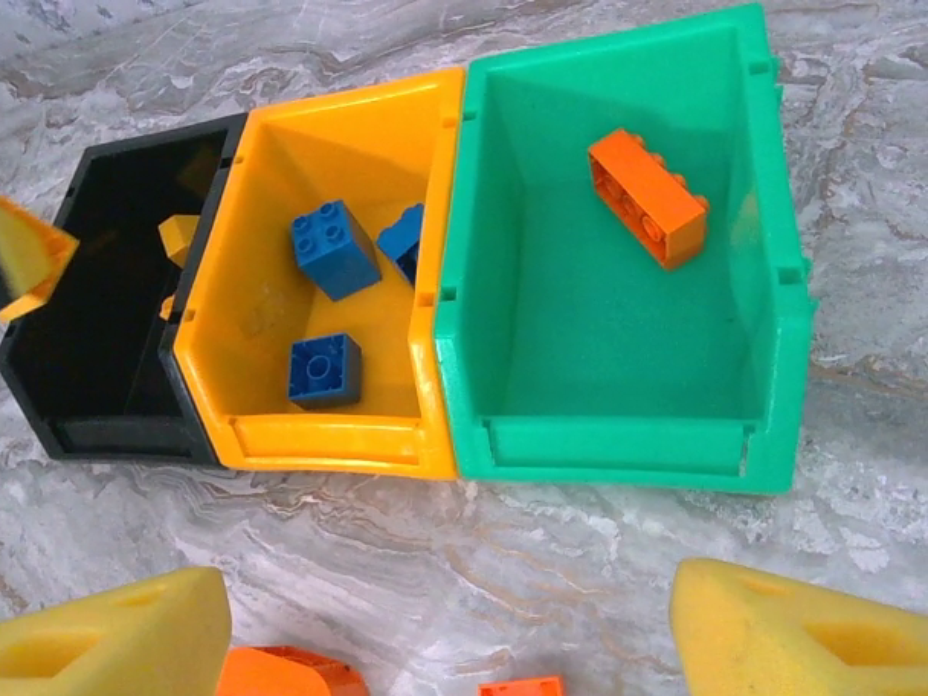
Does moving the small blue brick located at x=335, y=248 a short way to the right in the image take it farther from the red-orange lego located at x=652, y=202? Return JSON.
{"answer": "no"}
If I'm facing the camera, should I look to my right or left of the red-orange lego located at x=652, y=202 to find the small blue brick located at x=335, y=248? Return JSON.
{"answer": "right"}
